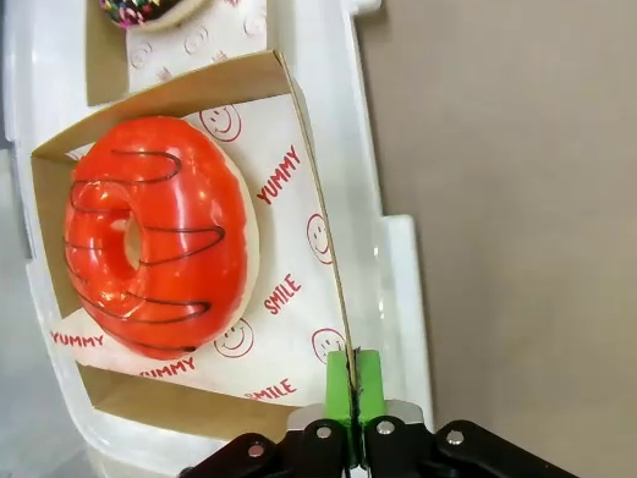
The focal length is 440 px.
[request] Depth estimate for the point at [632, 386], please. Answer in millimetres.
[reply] 200 millimetres
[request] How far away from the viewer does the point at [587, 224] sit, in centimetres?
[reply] 19.6 centimetres
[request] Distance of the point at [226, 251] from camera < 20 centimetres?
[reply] Yep
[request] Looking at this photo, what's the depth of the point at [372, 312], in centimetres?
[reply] 23.1 centimetres
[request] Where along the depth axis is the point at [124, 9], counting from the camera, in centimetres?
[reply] 21.8 centimetres
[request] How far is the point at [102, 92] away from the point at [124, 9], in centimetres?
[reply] 5.4 centimetres
